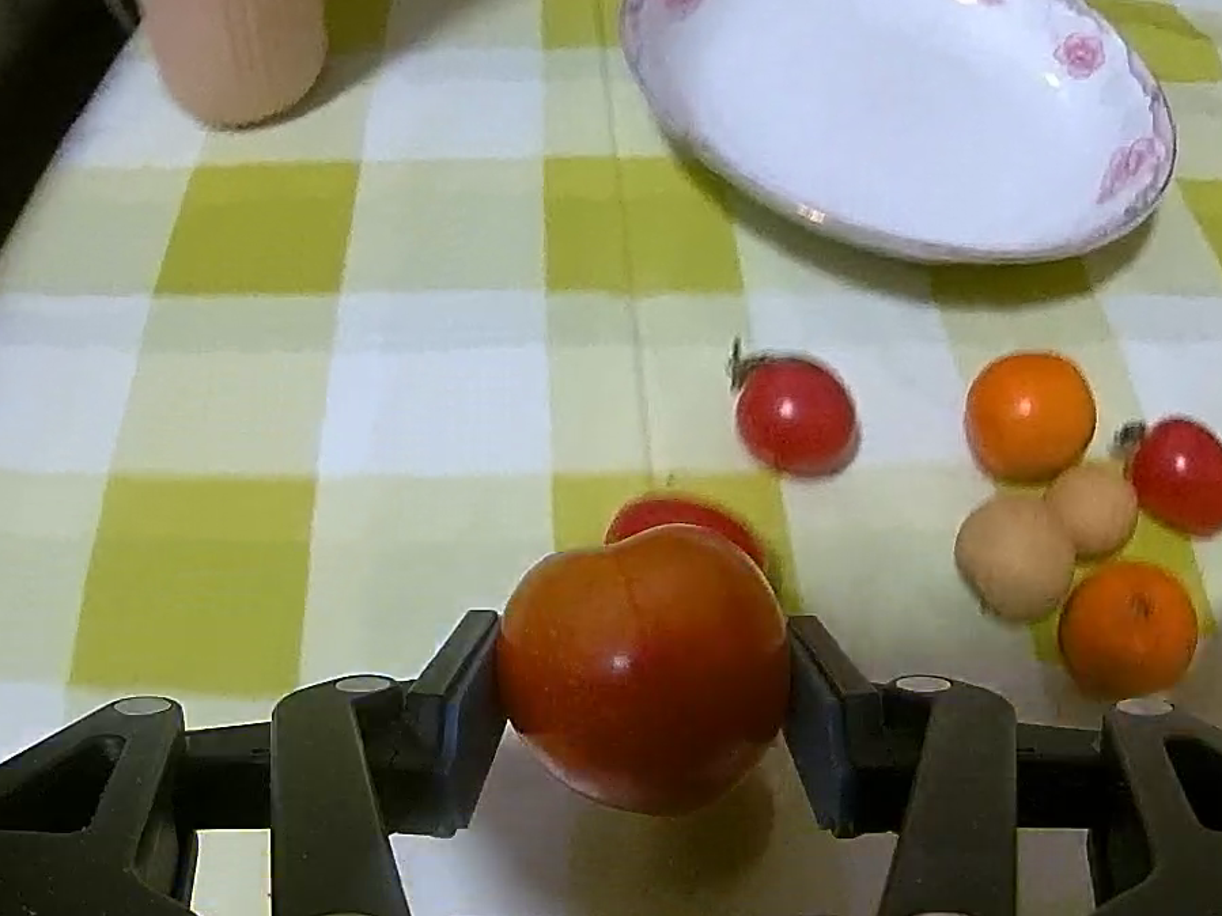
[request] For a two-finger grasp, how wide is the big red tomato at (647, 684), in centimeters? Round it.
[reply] 4 centimeters
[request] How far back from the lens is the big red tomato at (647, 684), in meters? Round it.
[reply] 0.12 meters
